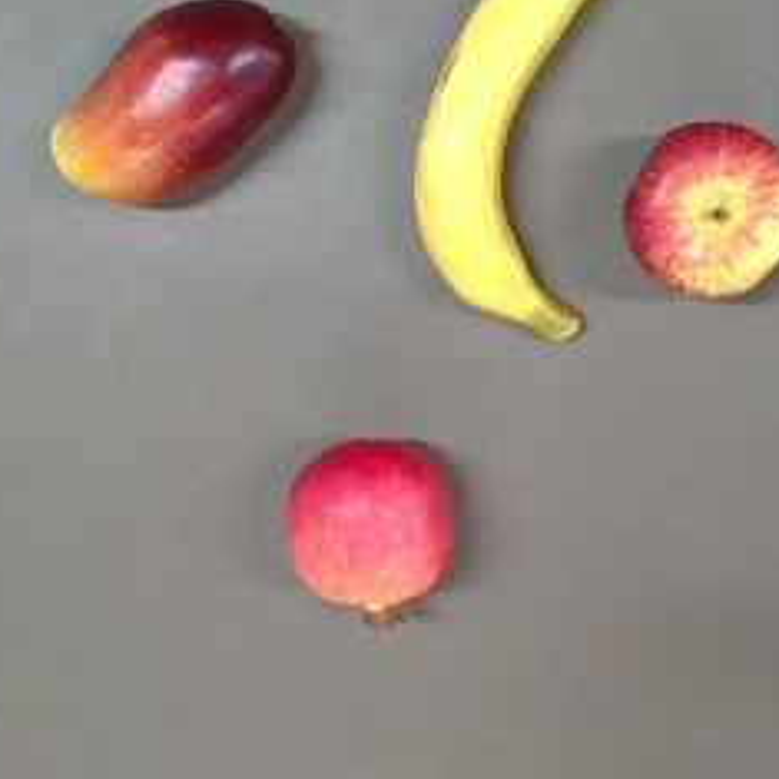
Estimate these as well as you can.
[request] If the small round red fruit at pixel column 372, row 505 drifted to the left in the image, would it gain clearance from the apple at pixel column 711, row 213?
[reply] yes
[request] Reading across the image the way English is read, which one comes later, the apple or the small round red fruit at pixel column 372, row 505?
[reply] the apple
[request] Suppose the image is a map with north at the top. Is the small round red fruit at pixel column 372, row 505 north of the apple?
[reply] no
